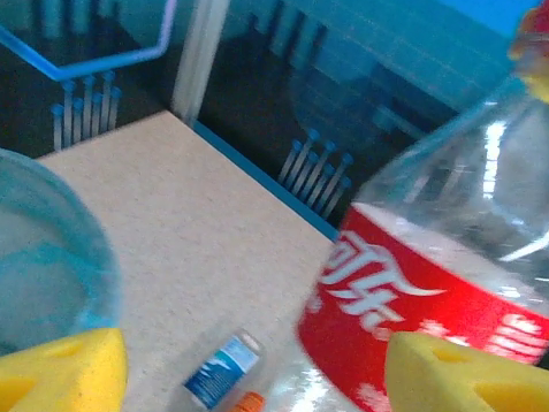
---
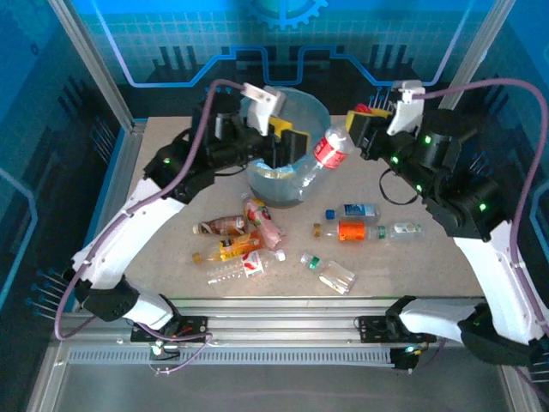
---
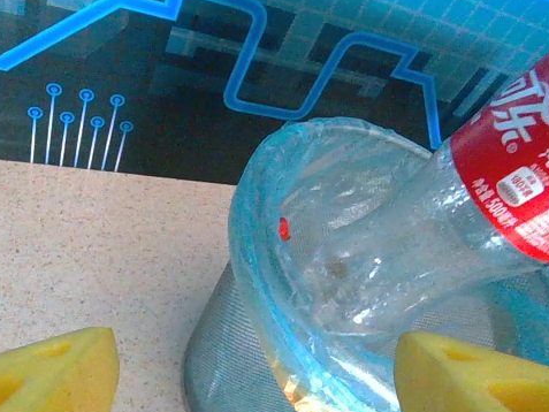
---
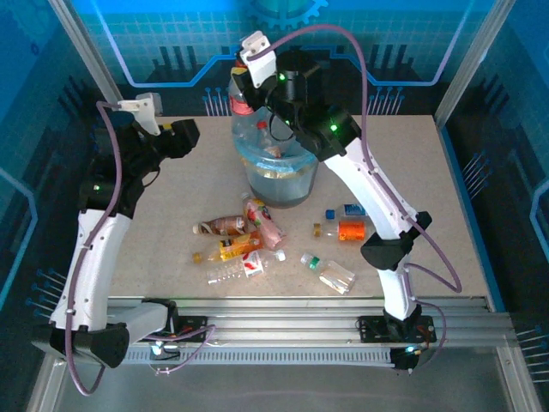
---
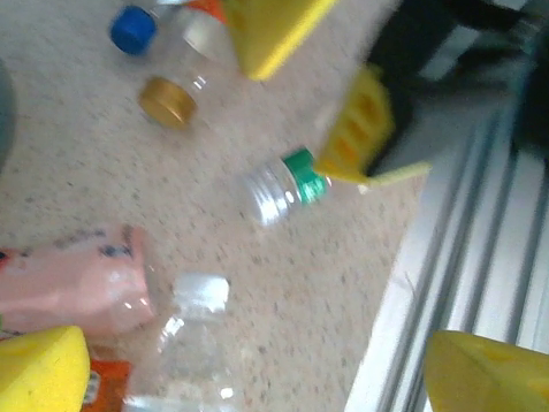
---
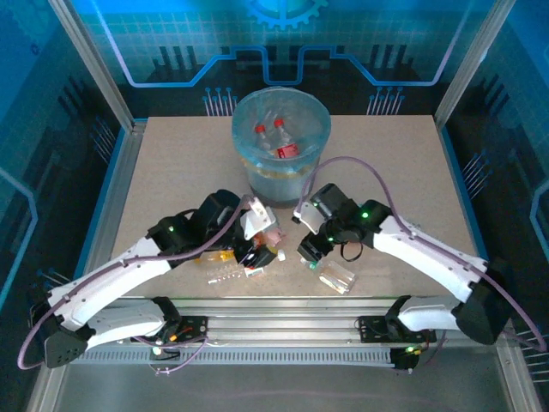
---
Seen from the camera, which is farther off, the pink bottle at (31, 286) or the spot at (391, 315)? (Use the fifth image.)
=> The spot at (391, 315)
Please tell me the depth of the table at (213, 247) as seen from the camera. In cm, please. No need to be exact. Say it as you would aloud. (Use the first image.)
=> Seventy centimetres
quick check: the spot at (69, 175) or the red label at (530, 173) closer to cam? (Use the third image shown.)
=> The red label at (530, 173)
